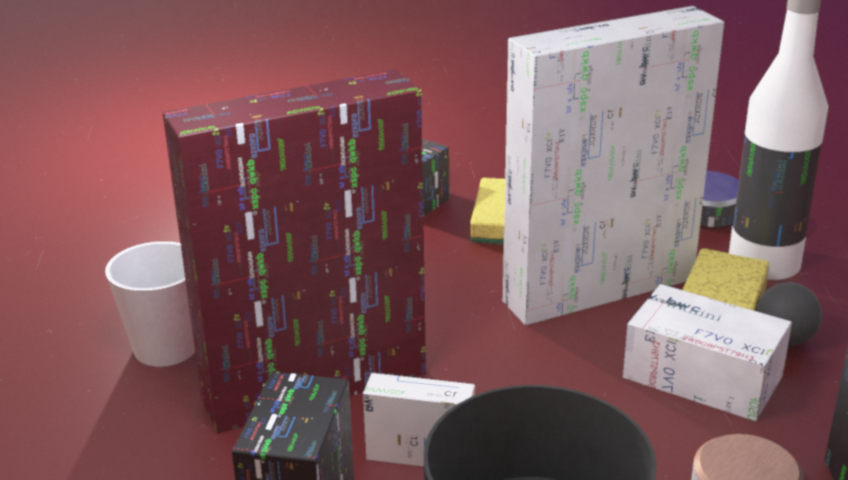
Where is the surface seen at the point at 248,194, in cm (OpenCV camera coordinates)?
(-14.0, -3.6, 93.4)

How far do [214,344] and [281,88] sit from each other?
791 mm

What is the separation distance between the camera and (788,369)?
1.10 metres

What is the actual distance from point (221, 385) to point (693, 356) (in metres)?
0.42

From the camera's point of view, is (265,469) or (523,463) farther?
(523,463)

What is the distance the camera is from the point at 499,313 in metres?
1.19

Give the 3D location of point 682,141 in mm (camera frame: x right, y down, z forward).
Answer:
(253, -96, 1144)

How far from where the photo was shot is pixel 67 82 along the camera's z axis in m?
1.74

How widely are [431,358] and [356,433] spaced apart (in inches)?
5.09

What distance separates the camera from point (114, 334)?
1.17 meters

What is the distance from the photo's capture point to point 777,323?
1.06 meters

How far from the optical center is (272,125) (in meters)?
0.92

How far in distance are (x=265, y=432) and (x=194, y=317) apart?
0.832 ft

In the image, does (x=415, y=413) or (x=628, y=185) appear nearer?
(x=415, y=413)

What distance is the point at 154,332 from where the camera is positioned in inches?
43.02

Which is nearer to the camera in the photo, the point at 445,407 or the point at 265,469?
the point at 265,469

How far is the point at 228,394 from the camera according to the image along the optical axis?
3.331 ft
